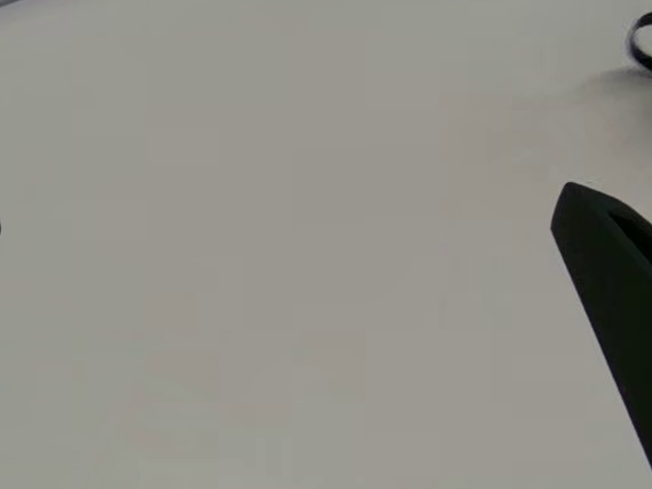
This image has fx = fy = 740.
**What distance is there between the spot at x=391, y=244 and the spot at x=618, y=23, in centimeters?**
They're about 20 centimeters apart.

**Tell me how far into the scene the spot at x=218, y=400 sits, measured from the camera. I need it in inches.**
Roughly 15 inches.

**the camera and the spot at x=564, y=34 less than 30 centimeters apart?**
nope

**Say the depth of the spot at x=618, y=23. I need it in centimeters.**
Close to 47 centimeters.

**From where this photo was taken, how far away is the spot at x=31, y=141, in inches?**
Its depth is about 19 inches.

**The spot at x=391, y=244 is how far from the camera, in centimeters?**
I'd say 41 centimeters.

